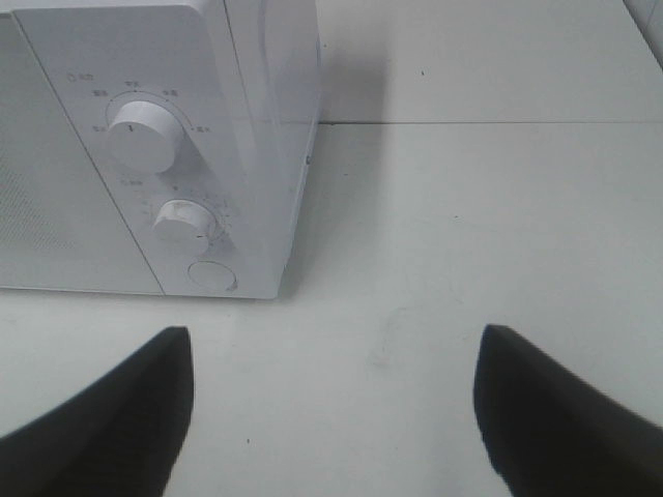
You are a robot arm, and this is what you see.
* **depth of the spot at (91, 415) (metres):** 0.078
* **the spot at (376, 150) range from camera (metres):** 0.555
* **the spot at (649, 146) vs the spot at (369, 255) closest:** spot at (369, 255)
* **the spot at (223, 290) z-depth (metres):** 0.407
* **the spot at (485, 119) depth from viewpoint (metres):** 0.573
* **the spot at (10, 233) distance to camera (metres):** 0.381
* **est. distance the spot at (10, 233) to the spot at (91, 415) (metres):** 0.363
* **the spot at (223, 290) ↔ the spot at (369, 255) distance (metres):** 0.131
